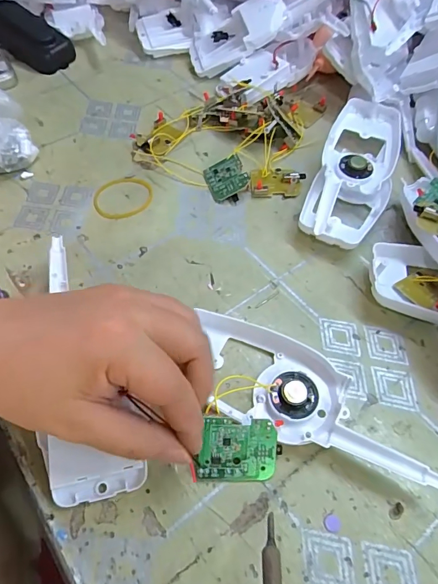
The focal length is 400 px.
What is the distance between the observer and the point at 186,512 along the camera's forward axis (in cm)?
21.0

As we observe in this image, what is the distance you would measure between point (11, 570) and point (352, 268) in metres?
0.320

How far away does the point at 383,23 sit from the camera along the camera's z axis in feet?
1.187

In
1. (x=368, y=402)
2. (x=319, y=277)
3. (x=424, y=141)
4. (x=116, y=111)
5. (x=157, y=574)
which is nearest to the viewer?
(x=157, y=574)

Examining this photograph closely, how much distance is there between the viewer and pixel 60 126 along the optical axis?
15.66 inches

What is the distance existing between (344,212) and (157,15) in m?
0.343

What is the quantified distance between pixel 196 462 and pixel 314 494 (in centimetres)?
6.6

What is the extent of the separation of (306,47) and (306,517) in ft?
1.461

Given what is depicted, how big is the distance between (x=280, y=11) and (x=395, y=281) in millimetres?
314

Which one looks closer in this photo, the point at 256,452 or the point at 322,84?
the point at 256,452

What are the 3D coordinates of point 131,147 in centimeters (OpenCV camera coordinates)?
(-8.3, -13.7, 38.0)

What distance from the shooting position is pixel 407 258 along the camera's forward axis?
29.4 cm

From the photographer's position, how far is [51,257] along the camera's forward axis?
27.7 cm

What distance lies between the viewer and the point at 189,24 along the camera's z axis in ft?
1.562

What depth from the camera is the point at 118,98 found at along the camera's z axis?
424 millimetres

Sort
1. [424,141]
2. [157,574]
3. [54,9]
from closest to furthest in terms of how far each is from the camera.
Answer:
[157,574] → [424,141] → [54,9]

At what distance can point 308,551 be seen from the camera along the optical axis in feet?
0.663

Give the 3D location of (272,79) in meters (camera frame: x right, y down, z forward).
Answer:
(0.053, -0.213, 0.401)

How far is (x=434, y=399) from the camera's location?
0.248 meters

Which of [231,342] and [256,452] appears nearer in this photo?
[256,452]

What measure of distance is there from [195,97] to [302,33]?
0.414ft

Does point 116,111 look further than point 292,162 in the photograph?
Yes

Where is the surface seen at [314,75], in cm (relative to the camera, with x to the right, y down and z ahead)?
(10.6, -24.0, 44.3)
